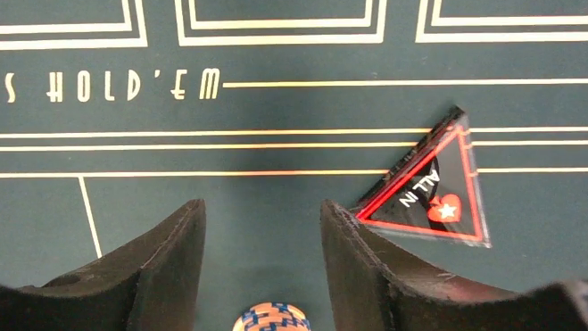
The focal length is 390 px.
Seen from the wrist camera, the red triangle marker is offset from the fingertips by 7.4 cm right.
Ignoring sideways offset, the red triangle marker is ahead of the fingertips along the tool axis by 2.4 cm.
